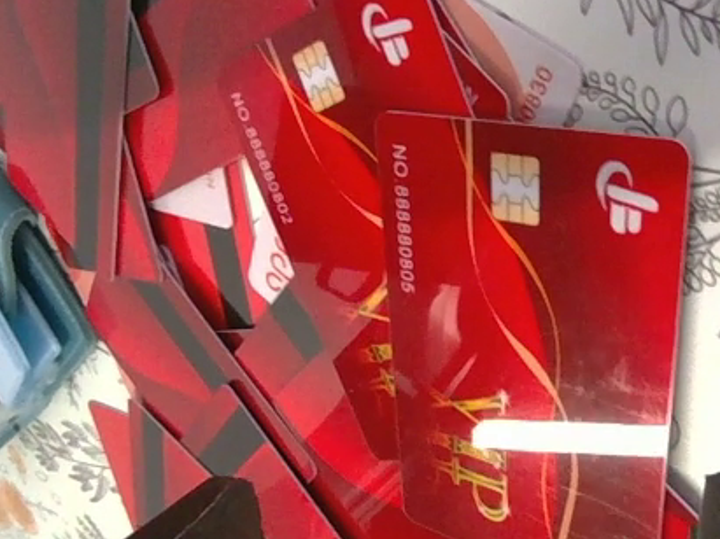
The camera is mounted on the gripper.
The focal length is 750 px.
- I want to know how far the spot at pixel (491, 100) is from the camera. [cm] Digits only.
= 11.5
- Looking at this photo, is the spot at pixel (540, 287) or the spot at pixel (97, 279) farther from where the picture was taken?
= spot at pixel (97, 279)
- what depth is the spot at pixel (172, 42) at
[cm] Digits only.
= 16.4
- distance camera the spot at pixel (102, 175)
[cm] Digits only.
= 19.9
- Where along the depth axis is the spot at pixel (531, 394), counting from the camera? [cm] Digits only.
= 12.8
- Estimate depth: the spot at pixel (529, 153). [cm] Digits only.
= 11.1
